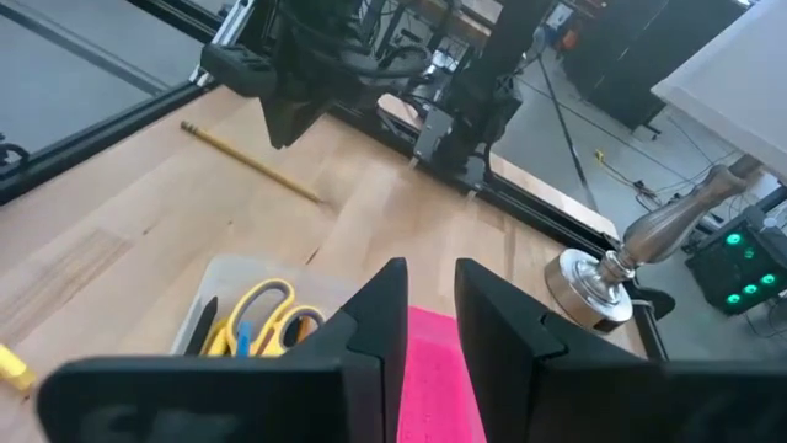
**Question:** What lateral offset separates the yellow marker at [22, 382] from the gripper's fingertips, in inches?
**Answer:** left: 9.0

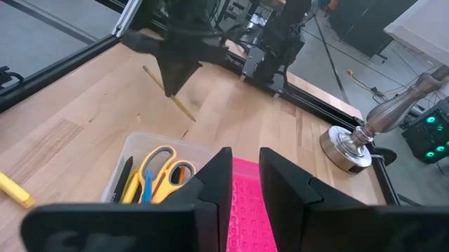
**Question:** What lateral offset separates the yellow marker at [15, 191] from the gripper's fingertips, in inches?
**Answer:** left: 9.2

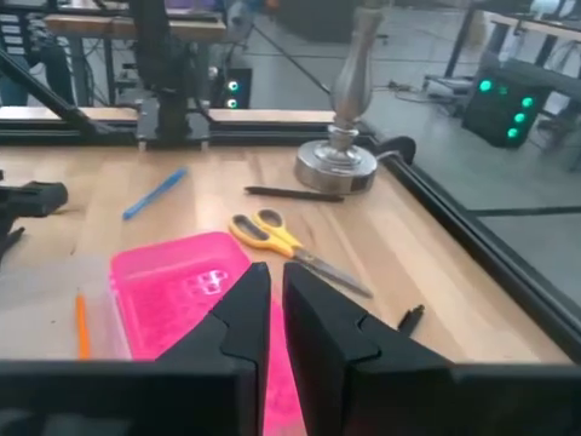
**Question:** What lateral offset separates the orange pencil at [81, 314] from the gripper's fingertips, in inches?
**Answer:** left: 6.2

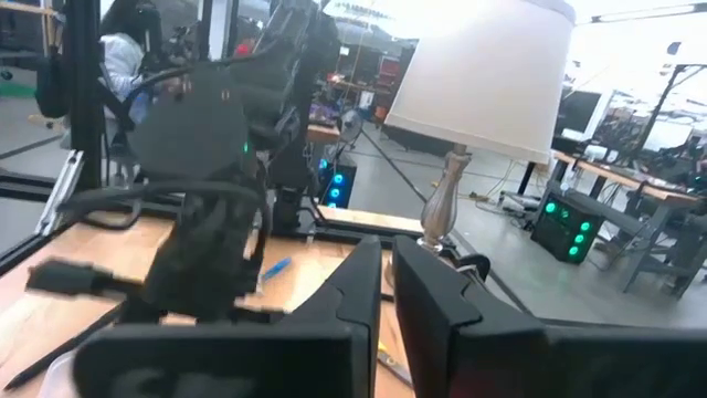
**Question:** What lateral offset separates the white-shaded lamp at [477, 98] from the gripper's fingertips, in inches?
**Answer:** right: 6.4

